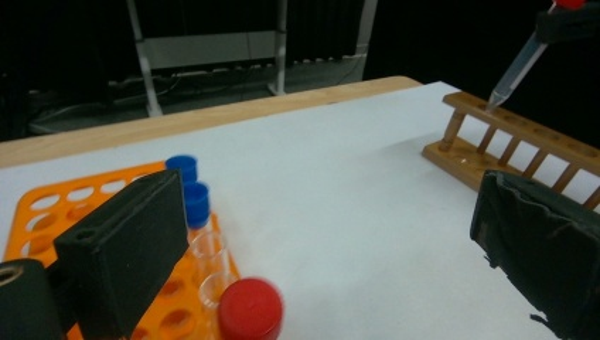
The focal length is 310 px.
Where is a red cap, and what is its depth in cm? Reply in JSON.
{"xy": [251, 305], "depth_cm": 9.6}
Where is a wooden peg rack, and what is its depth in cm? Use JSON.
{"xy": [466, 159], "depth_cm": 37.8}
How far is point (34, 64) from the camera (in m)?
1.493
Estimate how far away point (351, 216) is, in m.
0.305
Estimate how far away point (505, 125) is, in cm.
30.7
